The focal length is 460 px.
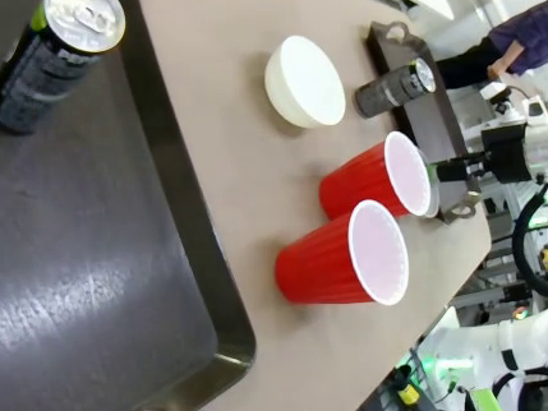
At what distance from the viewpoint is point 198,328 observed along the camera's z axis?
391 millimetres

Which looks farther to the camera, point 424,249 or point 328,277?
point 424,249

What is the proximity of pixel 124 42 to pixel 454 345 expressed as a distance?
100.5 centimetres

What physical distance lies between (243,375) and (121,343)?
0.358 ft

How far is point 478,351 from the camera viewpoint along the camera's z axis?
3.255 feet

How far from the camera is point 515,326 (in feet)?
3.157

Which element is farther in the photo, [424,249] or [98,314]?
[424,249]

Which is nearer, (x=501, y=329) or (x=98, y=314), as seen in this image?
(x=98, y=314)

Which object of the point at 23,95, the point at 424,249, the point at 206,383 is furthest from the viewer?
the point at 424,249

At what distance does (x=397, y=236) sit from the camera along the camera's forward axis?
44.3cm

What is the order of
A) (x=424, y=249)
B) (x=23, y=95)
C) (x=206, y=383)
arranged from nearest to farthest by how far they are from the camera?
(x=23, y=95) → (x=206, y=383) → (x=424, y=249)

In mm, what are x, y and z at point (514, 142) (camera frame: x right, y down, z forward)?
(312, -87, 548)

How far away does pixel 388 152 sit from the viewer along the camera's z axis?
1.591 feet

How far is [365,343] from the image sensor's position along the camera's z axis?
0.566m

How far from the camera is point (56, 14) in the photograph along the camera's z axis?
21.8 cm

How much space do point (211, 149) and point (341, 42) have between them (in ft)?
1.247

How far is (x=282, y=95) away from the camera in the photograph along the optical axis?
1.640ft

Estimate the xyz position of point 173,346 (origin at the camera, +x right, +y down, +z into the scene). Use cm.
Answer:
(-8.5, 11.6, 36.7)

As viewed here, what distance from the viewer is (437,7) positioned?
1297mm

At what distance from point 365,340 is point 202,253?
0.282 meters

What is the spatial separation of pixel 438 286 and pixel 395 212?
35.1 centimetres

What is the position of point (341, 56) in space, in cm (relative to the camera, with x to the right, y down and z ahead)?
(10.5, -23.9, 71.0)

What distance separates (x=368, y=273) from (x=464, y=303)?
3.581m
